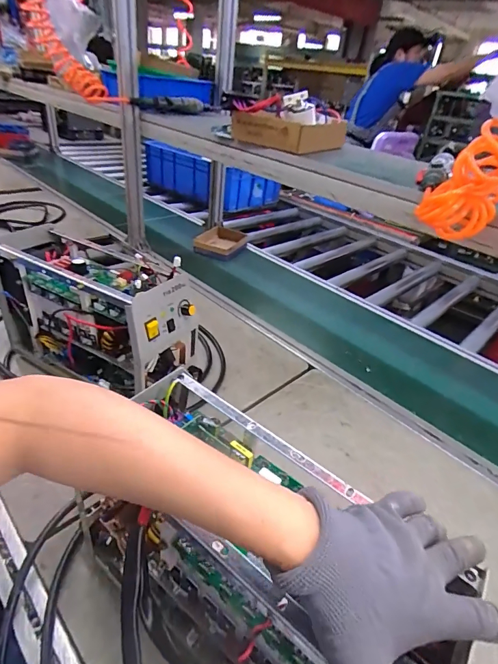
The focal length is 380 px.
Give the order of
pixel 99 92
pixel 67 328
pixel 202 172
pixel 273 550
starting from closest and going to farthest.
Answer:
pixel 273 550 < pixel 67 328 < pixel 99 92 < pixel 202 172

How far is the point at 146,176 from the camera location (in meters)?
2.137

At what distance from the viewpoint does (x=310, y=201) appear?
6.196ft

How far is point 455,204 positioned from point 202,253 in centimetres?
93.4

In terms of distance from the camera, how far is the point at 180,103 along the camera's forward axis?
1.150 meters

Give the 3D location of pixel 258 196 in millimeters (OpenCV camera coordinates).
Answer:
(47, -642, 1814)

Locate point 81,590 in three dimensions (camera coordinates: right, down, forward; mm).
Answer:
(-198, 305, 450)

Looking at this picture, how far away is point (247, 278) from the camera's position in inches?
49.16

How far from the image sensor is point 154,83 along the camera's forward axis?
45.97 inches

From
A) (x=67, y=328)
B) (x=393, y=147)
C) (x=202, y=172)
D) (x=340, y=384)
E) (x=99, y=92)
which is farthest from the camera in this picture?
(x=202, y=172)

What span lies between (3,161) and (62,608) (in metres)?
2.585

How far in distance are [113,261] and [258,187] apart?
123.2 centimetres

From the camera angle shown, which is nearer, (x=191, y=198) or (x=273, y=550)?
(x=273, y=550)

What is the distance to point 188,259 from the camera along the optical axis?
1.278 meters

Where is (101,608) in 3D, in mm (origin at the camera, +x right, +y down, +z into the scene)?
(-171, 319, 441)

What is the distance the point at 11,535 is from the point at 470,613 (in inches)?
20.46

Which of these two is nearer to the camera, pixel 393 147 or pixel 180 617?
pixel 180 617

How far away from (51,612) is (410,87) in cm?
270.2

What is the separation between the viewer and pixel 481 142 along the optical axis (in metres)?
0.454

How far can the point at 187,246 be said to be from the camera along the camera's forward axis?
52.35 inches

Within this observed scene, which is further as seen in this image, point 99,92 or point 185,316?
point 99,92

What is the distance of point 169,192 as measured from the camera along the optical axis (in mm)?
2058

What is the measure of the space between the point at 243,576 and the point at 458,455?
1.856 feet
